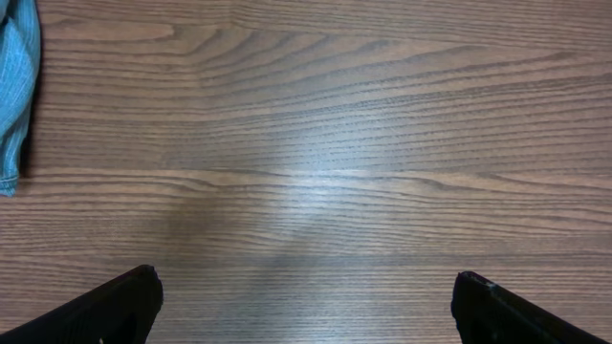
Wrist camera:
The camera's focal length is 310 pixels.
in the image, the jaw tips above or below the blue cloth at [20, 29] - Below.
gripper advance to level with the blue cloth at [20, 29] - 18.1 cm.
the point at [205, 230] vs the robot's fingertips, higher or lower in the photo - Higher.
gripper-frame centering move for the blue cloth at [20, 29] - Left: 21.2 cm and up: 6.7 cm.
